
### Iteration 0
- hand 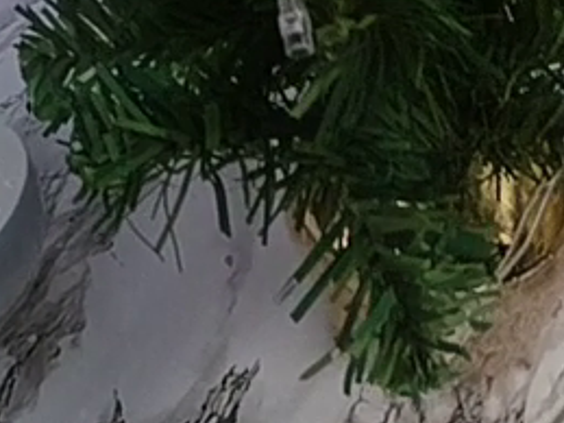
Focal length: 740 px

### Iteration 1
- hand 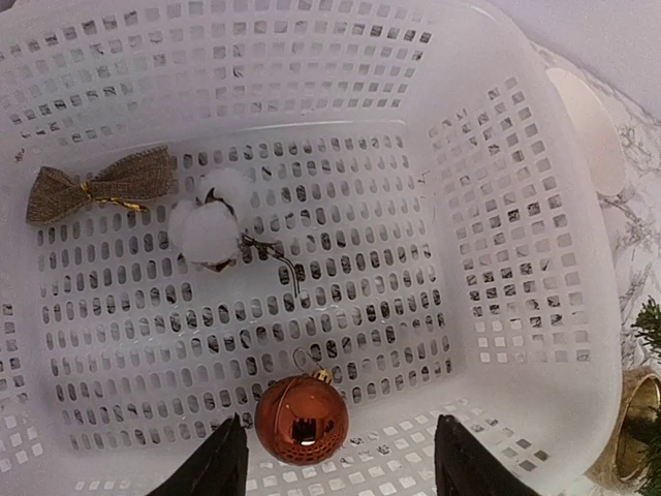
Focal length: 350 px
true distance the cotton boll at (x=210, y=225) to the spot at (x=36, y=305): 0.13 m
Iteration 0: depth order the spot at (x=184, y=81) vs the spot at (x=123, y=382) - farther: the spot at (x=123, y=382)
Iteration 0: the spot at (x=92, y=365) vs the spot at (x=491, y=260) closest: the spot at (x=491, y=260)
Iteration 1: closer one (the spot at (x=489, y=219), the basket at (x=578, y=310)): the basket at (x=578, y=310)
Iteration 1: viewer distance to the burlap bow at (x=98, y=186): 0.17 m
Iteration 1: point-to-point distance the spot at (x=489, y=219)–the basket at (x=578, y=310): 0.08 m
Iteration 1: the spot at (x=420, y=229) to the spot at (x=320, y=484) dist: 0.17 m
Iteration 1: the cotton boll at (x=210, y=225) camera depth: 0.16 m
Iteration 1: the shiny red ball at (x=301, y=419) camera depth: 0.15 m
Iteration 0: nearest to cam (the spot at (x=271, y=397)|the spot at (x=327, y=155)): the spot at (x=327, y=155)
